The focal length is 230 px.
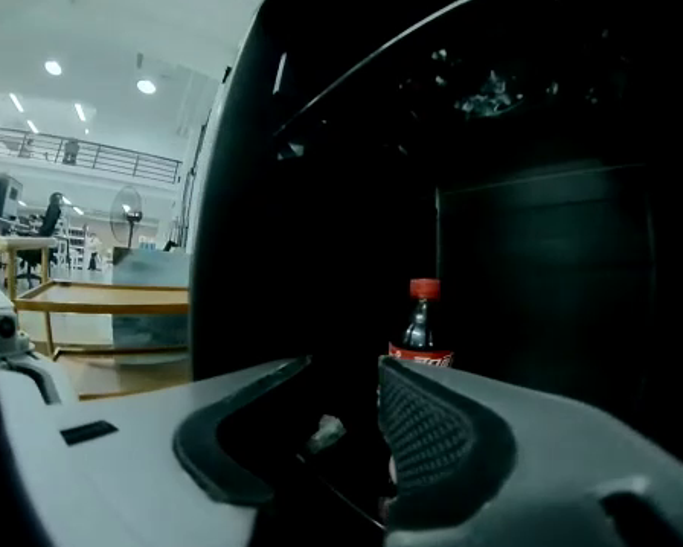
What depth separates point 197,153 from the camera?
511.8cm

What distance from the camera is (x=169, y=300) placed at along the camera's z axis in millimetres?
519

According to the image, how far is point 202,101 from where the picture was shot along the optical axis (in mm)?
4280

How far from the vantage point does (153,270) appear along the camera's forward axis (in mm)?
672

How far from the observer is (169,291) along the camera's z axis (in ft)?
2.22

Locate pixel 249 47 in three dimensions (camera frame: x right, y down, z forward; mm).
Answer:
(-83, -198, 140)

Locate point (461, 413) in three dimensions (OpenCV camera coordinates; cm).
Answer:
(3.9, 4.7, 6.6)

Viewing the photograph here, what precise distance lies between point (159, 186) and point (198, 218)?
7.32 m

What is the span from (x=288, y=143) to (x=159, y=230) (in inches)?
270.37

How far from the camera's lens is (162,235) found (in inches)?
199.54

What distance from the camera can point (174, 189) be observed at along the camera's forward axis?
5333 millimetres

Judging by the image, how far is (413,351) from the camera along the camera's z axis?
0.20 m

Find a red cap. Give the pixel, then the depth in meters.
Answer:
(424, 290), 0.207 meters

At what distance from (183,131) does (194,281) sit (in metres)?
7.87
